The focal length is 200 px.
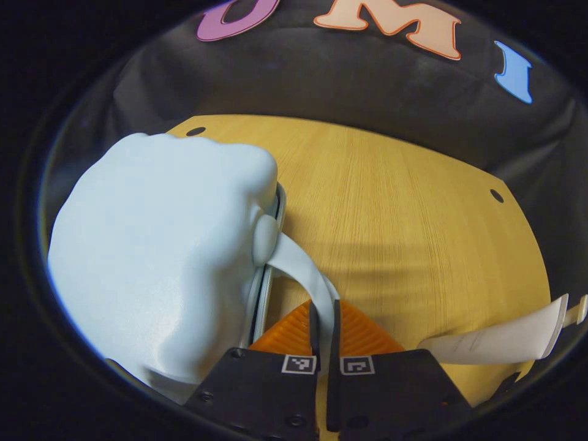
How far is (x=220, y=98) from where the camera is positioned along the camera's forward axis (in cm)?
44.1

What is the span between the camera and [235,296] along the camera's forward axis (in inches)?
4.62

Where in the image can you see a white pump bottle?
[502,337]

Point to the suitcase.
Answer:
[159, 269]

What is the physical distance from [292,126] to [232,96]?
220 millimetres

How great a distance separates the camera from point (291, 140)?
16.05 inches

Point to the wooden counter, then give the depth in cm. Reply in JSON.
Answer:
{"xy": [404, 202], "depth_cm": 29.8}

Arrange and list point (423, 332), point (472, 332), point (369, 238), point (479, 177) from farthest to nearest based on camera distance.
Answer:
point (479, 177) → point (369, 238) → point (423, 332) → point (472, 332)

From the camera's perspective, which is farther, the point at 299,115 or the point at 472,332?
the point at 299,115

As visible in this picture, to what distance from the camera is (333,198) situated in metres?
0.30

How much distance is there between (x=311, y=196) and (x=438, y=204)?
0.25 metres

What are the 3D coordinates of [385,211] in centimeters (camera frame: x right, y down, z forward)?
(14.4, -1.7, 28.6)

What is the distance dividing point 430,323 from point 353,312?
0.15 meters

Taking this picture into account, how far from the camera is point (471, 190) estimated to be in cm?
33.0

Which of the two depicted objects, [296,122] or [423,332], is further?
[296,122]

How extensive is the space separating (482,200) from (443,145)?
217 millimetres

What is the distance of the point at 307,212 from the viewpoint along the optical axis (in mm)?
284

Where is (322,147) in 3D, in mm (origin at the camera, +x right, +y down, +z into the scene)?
(56, -180, 394)

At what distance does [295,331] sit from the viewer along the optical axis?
10.0 centimetres

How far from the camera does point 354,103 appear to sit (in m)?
0.39
